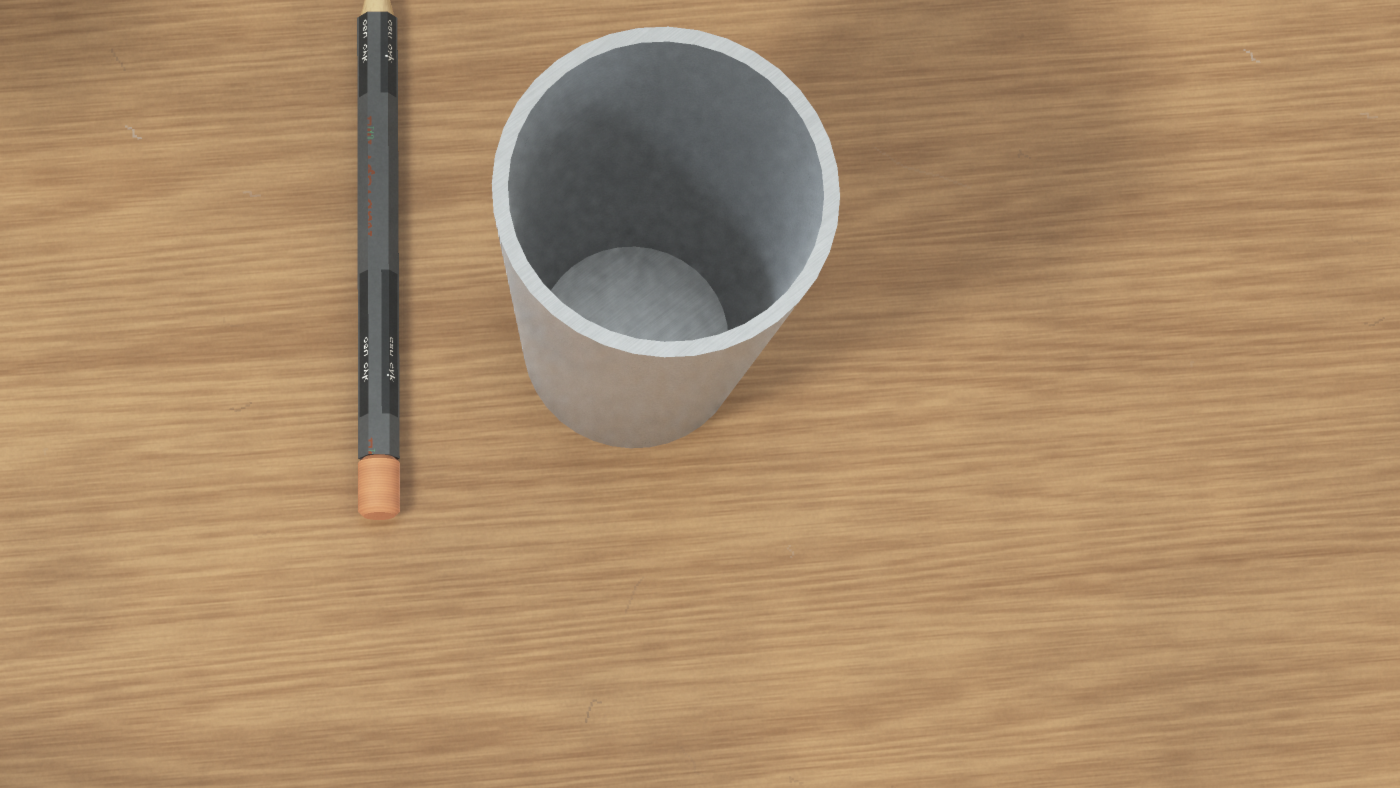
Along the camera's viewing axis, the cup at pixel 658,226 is 0.89 m out.
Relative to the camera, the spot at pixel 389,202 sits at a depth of 0.90 m.
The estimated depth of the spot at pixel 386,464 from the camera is 0.88 m.
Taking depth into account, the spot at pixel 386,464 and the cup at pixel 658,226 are 0.07 m apart.
